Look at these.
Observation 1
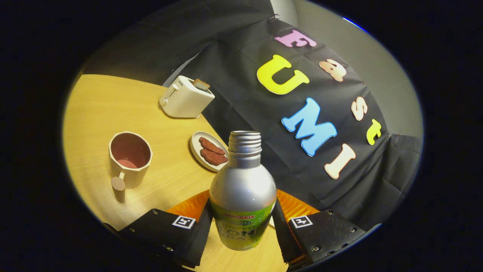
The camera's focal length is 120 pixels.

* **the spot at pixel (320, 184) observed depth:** 72.3 centimeters
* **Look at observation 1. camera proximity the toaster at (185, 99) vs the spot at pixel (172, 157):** the spot at pixel (172, 157)
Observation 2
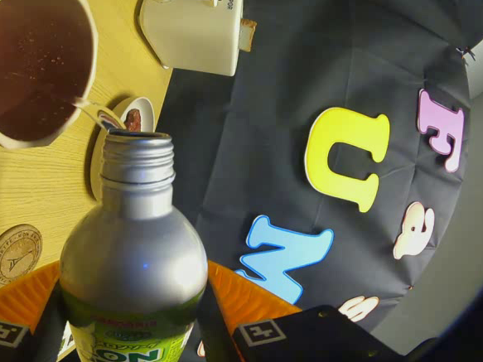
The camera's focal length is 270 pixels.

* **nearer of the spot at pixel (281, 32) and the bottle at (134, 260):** the bottle at (134, 260)
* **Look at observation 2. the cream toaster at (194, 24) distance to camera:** 33.1 centimeters
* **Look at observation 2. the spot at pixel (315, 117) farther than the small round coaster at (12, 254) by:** 59.1 centimeters
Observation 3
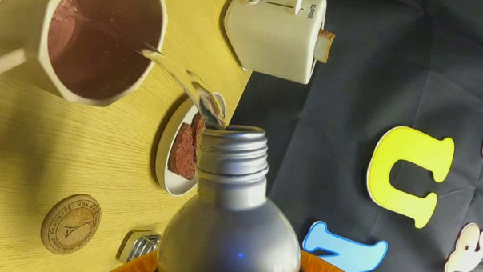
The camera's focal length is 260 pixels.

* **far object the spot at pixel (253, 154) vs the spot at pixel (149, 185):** the spot at pixel (149, 185)
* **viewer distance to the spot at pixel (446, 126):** 70.9 centimeters
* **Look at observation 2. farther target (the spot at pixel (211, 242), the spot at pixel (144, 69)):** the spot at pixel (211, 242)
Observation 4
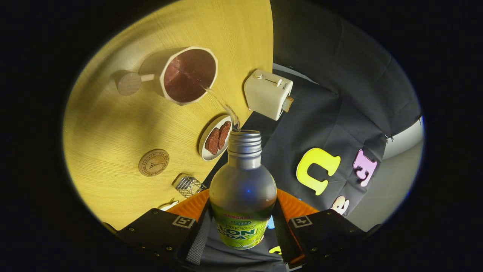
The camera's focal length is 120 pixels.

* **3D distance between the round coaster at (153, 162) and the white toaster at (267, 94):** 41.3 centimeters
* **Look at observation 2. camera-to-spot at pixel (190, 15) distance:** 32.0 centimeters
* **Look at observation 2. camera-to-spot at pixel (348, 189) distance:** 83.1 centimeters
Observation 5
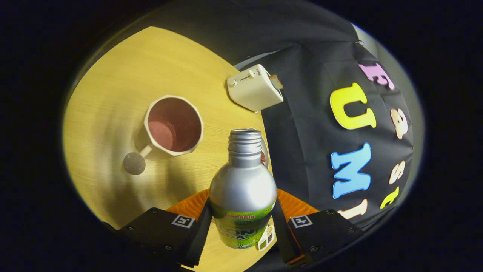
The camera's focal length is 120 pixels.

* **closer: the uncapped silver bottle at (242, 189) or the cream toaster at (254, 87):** the uncapped silver bottle
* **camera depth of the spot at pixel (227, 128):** 39.0 centimeters
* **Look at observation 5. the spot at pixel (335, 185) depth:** 53.0 centimeters
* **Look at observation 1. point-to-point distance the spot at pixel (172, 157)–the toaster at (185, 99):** 25.9 centimeters
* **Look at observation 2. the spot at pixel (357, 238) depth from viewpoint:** 85.5 centimeters
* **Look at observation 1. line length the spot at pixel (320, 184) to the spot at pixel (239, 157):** 90.4 centimeters
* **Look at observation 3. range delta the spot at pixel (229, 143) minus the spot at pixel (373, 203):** -60.6 centimeters
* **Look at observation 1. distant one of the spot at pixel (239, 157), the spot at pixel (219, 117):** the spot at pixel (219, 117)
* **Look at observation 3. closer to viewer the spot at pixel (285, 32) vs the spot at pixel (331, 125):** the spot at pixel (285, 32)
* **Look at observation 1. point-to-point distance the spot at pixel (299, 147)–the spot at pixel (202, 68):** 96.4 centimeters
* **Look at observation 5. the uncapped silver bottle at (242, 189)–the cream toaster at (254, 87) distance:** 38.8 centimeters
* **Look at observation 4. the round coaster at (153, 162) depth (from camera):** 24.1 centimeters
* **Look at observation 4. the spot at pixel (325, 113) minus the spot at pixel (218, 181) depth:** 67.6 centimeters
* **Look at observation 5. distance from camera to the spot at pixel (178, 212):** 8.0 centimeters
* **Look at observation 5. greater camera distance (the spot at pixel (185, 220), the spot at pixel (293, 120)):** the spot at pixel (293, 120)
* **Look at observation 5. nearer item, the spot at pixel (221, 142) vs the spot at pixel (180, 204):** the spot at pixel (180, 204)
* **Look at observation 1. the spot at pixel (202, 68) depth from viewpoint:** 75.7 centimeters
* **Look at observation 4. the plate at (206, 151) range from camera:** 45.0 centimeters
